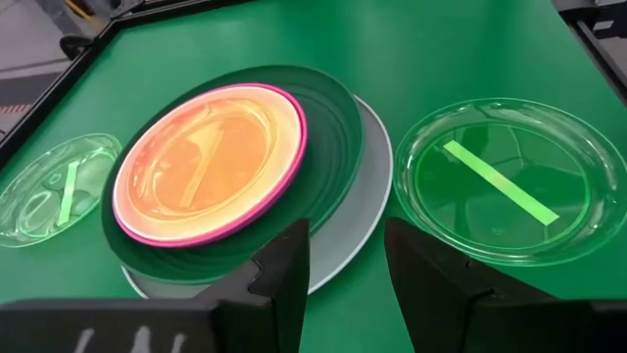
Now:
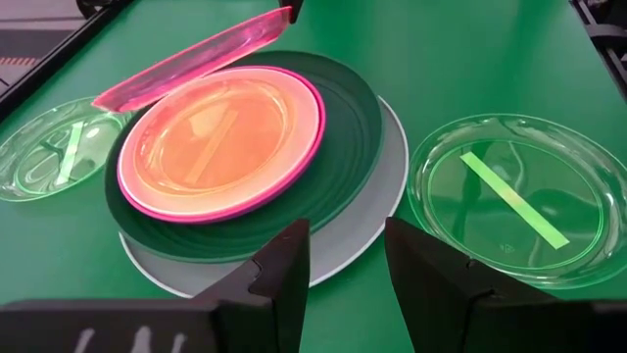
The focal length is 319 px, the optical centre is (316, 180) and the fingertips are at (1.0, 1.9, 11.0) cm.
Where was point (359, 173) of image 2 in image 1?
[344, 175]
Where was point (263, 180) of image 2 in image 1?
[253, 195]
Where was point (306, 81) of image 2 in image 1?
[284, 93]
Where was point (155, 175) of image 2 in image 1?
[149, 203]
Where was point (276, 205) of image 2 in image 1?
[270, 217]
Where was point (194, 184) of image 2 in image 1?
[188, 208]
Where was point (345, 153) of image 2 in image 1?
[330, 158]
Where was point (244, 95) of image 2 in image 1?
[227, 115]
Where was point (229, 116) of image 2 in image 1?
[215, 137]
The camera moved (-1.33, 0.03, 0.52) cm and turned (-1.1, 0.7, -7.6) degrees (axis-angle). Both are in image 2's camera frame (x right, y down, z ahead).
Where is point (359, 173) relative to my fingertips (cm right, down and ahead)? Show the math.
Same point in image 1: (344, 175)
Lens distortion: small
Without the rotation = (344, 175) rotated by (1.1, -0.7, 7.6) degrees = (341, 172)
Parallax in x = 341 - 359 = -18 px
Pixels from centre = 341 - 316 = 25 px
Depth = (focal length · move right - pixels from centre · move ahead) / parallax = (319 · (-1.33) - 25 · 0.52) / (-18) = (-424.27 - 13) / (-18) = -437.27 / (-18) = 24.3 cm
Right of the camera = (x - centre x) · depth / focal length = (359 - 316) · 24.3 / 319 = 3.3 cm
Down from the camera = (y - centre y) · depth / focal length = (173 - 180) · 24.3 / 319 = -0.5 cm
From the fingertips = (right, down, depth) - fingertips = (3.3, -0.5, 24.3) - (1.0, 1.9, 11.0) = (2.3, -2.4, 13.3) cm
Between the fingers? no
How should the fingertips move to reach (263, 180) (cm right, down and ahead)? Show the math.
Same point in image 1: (253, 195)
Lens distortion: small
Without the rotation = (253, 195) rotated by (1.1, -0.7, 7.6) degrees = (248, 180)
Parallax in x = 248 - 263 = -15 px
Pixels from centre = 248 - 316 = -68 px
Depth = (focal length · move right - pixels from centre · move ahead) / parallax = (319 · (-1.33) - (-68) · 0.52) / (-15) = (-424.27 - (-35.36)) / (-15) = -388.91 / (-15) = 25.9 cm
Right of the camera = (x - centre x) · depth / focal length = (263 - 316) · 25.9 / 319 = -4.3 cm
Down from the camera = (y - centre y) · depth / focal length = (180 - 180) · 25.9 / 319 = 0.0 cm
From the fingertips = (right, down, depth) - fingertips = (-4.3, 0.0, 25.9) - (1.0, 1.9, 11.0) = (-5.3, -1.9, 14.9) cm
Between the fingers? no
